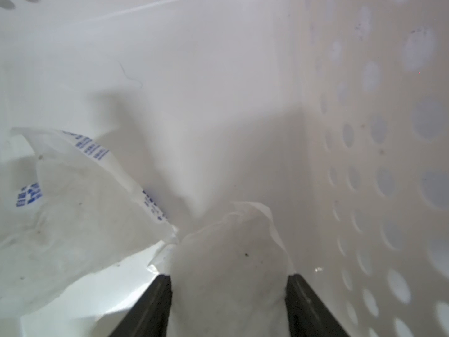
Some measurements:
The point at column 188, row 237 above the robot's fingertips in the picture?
yes

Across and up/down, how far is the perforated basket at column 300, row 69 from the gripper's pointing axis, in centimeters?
right 3.8 centimeters and up 8.2 centimeters

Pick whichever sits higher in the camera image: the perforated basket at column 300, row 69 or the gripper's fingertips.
the perforated basket at column 300, row 69

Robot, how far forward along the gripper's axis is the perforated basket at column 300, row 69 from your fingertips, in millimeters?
57 millimeters

